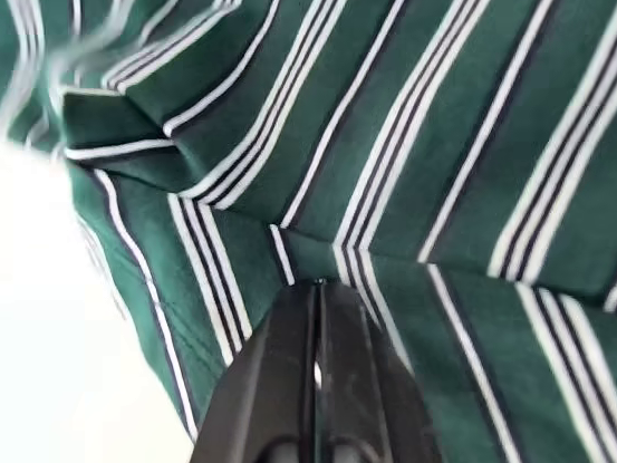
- Between the spot at pixel [595, 213] and the spot at pixel [155, 209], which is at greater depth?
- The spot at pixel [155, 209].
- So how far away from us is the spot at pixel [528, 134] in this picture (mm)?
- Approximately 89 mm.
- I'd like the distance from the camera to the striped cloth located at [423, 131]. Answer in mm.
- Approximately 94 mm.
- Compute the depth of the spot at pixel [381, 263] in camera coordinates. Answer in mm.
- Approximately 93 mm.
